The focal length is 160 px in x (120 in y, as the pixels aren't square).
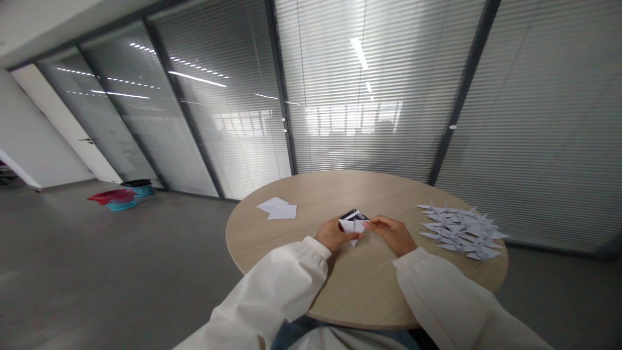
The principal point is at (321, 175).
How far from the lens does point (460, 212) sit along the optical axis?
494mm

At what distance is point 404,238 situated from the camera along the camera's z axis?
0.30 m

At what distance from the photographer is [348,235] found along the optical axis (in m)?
0.33

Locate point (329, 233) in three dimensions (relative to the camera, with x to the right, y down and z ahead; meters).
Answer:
(0.016, 0.160, 0.322)

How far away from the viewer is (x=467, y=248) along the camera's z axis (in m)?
0.35

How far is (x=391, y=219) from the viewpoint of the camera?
0.34 meters

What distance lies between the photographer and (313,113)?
21.941 ft

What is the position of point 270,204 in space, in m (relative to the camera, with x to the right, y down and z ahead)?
(-0.198, 0.145, 0.596)

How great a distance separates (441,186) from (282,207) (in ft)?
3.70

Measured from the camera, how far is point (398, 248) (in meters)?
0.28

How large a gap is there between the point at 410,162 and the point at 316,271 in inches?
78.29

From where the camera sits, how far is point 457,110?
88.1 centimetres

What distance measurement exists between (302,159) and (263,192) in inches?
31.78

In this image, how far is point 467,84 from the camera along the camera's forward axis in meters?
0.80

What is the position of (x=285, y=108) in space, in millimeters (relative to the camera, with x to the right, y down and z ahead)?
(-282, -683, 1184)

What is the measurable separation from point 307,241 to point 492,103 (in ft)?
4.43

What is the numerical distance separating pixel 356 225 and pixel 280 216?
0.893 ft
